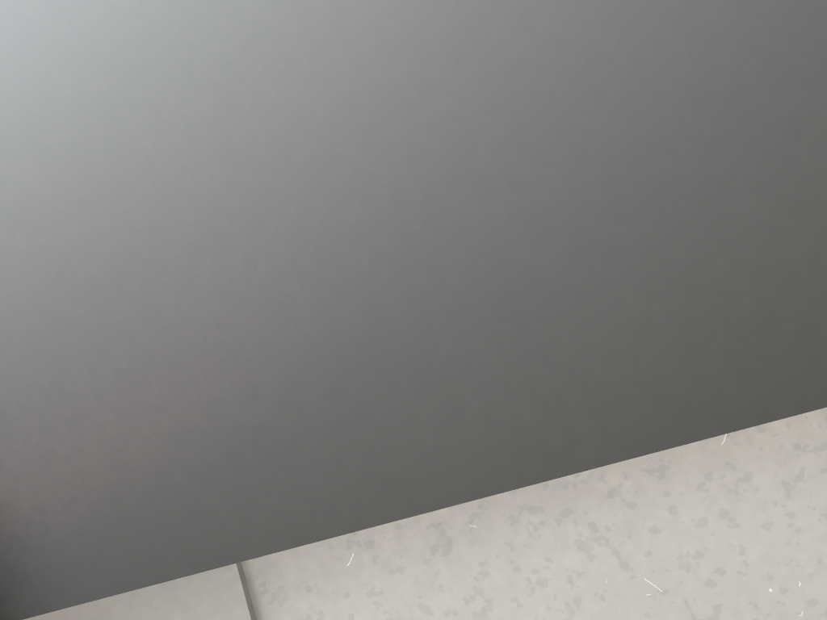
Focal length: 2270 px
Work out how far the spot at pixel (643, 328) is from the camera's viewpoint. Give it in inches.

The spot at pixel (643, 328) is at a depth of 24.8 inches.

how far apart the spot at pixel (221, 588) and the spot at pixel (811, 413)
Give it in inches.

The straight-line distance between the spot at pixel (221, 588) and the spot at pixel (811, 413) is 9.3 inches.

How far are the spot at pixel (457, 292) and the spot at pixel (643, 328) from each other (inches)?

The vector from the spot at pixel (457, 292) to the spot at pixel (643, 328) has a length of 2.7 inches.

What's the spatial distance between the spot at pixel (243, 597) and the spot at pixel (235, 23) (inches)?

The distance from the spot at pixel (243, 597) to the spot at pixel (235, 23) is 15.7 inches.

